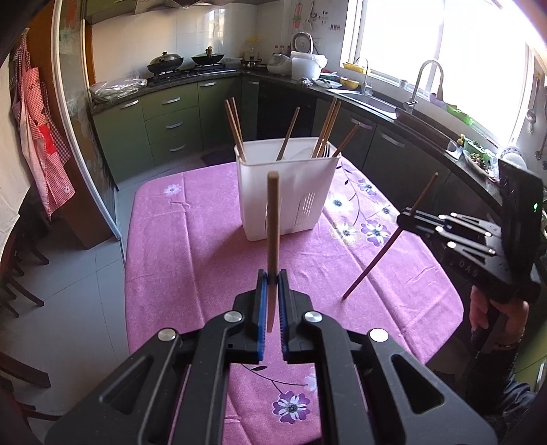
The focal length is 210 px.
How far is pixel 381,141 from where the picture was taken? 837 millimeters.
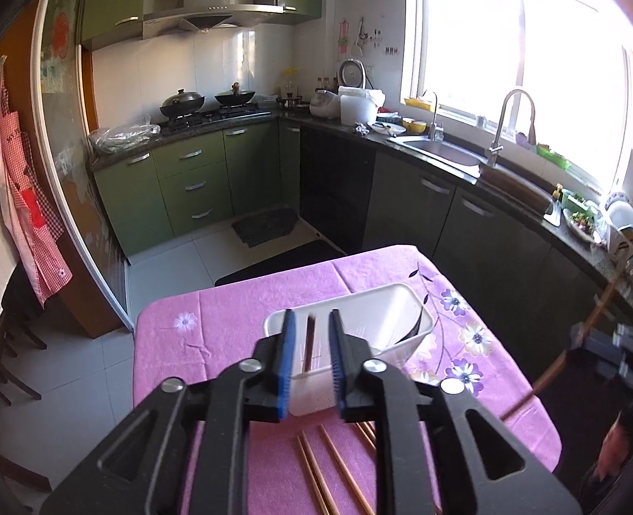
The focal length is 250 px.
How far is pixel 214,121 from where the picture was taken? 1354 millimeters.
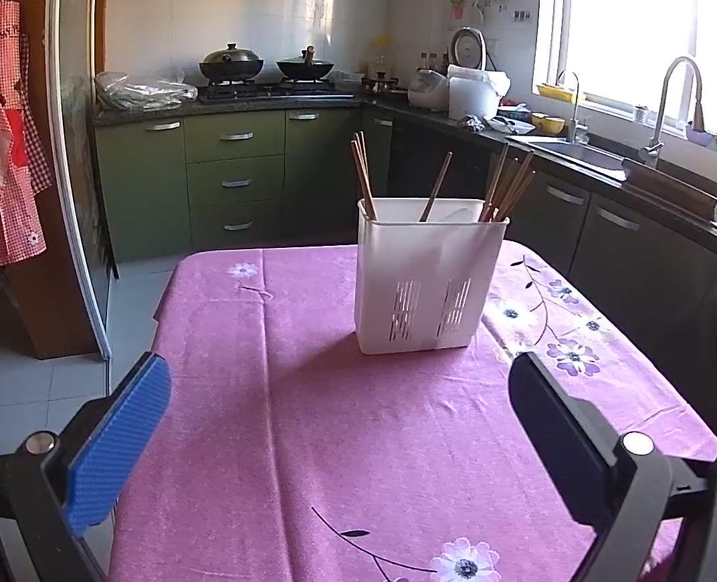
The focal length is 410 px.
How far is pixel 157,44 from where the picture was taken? 1697 millimeters.
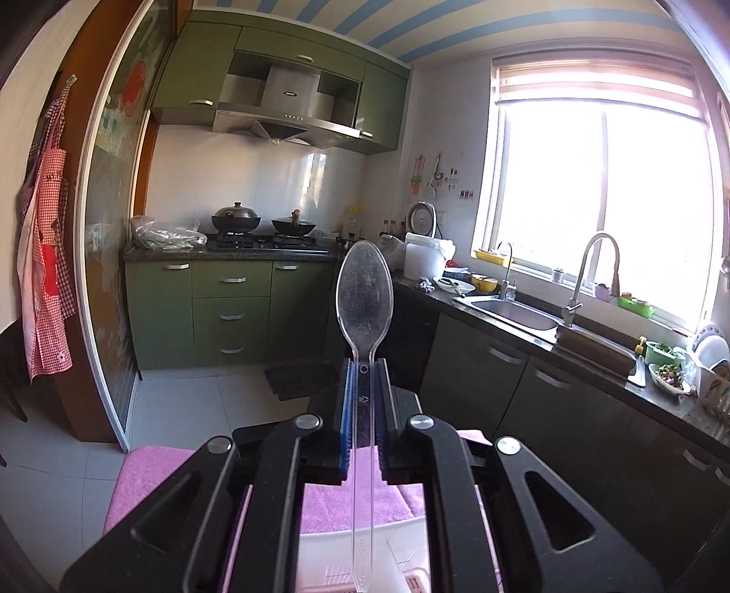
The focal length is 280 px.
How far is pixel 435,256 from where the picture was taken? 1293 millimeters.
